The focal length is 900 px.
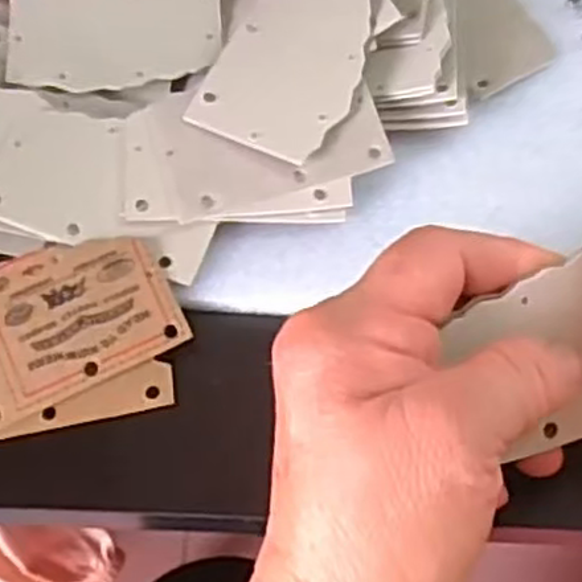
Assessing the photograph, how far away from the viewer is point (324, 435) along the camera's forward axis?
0.719ft

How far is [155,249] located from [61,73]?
3.34 inches

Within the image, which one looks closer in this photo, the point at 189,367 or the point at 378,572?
the point at 378,572

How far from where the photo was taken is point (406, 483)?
0.702ft

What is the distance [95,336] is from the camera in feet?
1.06

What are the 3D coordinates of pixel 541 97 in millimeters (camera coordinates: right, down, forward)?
(105, -81, 368)

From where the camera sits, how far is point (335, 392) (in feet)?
0.72

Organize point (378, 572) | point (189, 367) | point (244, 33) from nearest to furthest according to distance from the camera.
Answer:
point (378, 572)
point (189, 367)
point (244, 33)

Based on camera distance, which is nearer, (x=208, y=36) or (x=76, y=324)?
(x=76, y=324)

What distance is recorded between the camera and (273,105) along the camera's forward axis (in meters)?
0.34

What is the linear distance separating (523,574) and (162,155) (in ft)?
2.36

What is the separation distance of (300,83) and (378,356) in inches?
6.23

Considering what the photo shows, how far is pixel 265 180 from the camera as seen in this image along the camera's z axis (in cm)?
33.8

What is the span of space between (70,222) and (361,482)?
0.560 feet

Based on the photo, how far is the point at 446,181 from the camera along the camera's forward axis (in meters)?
0.35

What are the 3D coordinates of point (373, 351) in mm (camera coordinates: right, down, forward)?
(21, 15, 224)

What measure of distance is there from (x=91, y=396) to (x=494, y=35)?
229mm

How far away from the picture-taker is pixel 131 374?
12.64 inches

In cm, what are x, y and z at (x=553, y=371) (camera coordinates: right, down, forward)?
(7.0, 2.1, 23.8)

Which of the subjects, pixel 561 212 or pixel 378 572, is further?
pixel 561 212

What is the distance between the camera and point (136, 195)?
34.0 cm

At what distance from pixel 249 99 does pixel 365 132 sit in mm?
47

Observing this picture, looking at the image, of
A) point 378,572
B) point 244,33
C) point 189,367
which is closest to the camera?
point 378,572
